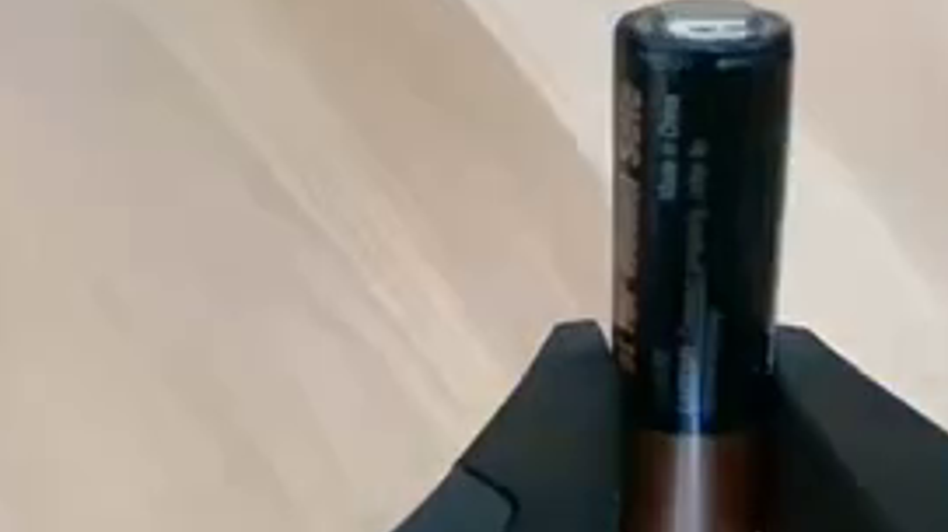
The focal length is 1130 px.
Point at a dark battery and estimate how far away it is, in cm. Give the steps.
Location: (704, 250)
Edge pixels: (617, 287), (774, 287)
Size in pixels = 774 - 617 = 157 px
Actual size ~ 1.2 cm
Distance from the camera = focal length * actual size / size in pixels = 1130 * 1.2 / 157 = 8.6 cm
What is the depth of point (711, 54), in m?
0.082
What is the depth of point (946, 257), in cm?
26.9
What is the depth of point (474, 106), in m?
0.302
